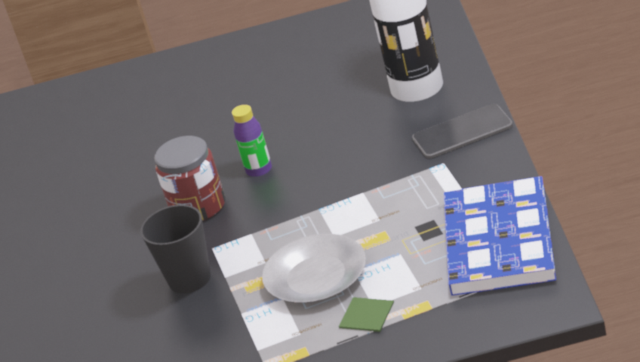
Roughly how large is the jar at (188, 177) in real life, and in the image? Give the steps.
Physical span ~ 13.4 cm
Edge pixels: (175, 138), (203, 220)
Span in the image = sqrt((203 - 175)**2 + (220 - 138)**2) = 87 px
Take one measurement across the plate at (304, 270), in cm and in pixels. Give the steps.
Physical span ~ 15.1 cm
Edge pixels: (264, 284), (363, 251)
Span in the image = sqrt((363 - 264)**2 + (284 - 251)**2) = 104 px
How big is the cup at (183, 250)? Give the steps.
Physical span ~ 13.0 cm
Edge pixels: (162, 208), (202, 287)
Span in the image = sqrt((202 - 162)**2 + (287 - 208)**2) = 89 px
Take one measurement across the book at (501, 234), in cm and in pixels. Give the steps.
Physical span ~ 14.5 cm
Edge pixels: (447, 243), (549, 228)
Span in the image = sqrt((549 - 447)**2 + (243 - 228)**2) = 103 px
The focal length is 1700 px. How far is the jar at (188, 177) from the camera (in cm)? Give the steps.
Depth = focal length * physical span / span in the image = 1700 * 13.4 / 87 = 261.8 cm
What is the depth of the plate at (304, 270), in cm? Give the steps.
Depth = focal length * physical span / span in the image = 1700 * 15.1 / 104 = 246.8 cm
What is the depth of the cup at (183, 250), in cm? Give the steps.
Depth = focal length * physical span / span in the image = 1700 * 13.0 / 89 = 248.3 cm
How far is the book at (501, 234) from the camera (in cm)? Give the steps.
Depth = focal length * physical span / span in the image = 1700 * 14.5 / 103 = 239.3 cm
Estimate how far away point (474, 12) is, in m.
4.647
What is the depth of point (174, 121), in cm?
289.0
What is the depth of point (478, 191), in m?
2.509
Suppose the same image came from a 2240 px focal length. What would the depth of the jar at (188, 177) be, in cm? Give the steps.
Depth = focal length * physical span / span in the image = 2240 * 13.4 / 87 = 345.0 cm
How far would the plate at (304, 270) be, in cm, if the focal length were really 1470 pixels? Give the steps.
Depth = focal length * physical span / span in the image = 1470 * 15.1 / 104 = 213.4 cm
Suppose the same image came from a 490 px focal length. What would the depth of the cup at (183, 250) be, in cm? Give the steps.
Depth = focal length * physical span / span in the image = 490 * 13.0 / 89 = 71.6 cm
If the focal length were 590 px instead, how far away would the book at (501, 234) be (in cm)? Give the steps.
Depth = focal length * physical span / span in the image = 590 * 14.5 / 103 = 83.1 cm
